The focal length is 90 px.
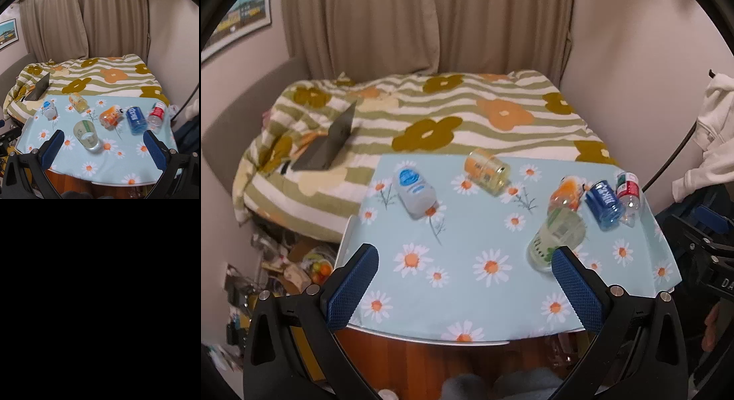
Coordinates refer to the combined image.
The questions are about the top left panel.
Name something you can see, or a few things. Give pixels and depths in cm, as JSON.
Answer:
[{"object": "laptop", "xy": [39, 89], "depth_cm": 82.0}, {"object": "red-labelled bottle", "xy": [156, 117], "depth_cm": 30.1}, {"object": "white bottle", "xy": [49, 108], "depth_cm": 38.8}, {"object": "yellow jar", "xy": [78, 102], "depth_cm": 40.0}, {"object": "daisy tablecloth", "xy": [110, 161], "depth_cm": 26.4}, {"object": "blue can", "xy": [136, 120], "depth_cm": 30.4}]

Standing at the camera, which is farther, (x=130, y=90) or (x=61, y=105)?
(x=130, y=90)

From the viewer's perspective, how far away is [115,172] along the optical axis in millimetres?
231

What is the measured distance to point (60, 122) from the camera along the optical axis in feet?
1.31

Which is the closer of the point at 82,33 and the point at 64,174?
the point at 64,174

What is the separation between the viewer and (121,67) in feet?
3.59

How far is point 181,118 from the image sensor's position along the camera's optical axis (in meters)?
0.58

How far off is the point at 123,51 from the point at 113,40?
27.4 centimetres

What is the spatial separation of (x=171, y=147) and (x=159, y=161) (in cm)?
27.3

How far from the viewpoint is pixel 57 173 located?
0.23 meters

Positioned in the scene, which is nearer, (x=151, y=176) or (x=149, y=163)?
(x=151, y=176)

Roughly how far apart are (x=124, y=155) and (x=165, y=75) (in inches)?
39.06

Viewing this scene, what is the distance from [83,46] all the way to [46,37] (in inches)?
31.29

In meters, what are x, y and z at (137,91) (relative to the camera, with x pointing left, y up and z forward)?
(-0.266, 0.061, 0.630)

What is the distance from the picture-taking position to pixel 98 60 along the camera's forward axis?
3.968 ft

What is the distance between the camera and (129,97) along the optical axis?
47.3 cm

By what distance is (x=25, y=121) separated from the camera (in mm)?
769

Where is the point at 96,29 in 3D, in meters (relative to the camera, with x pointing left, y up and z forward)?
(0.063, 1.118, 1.182)
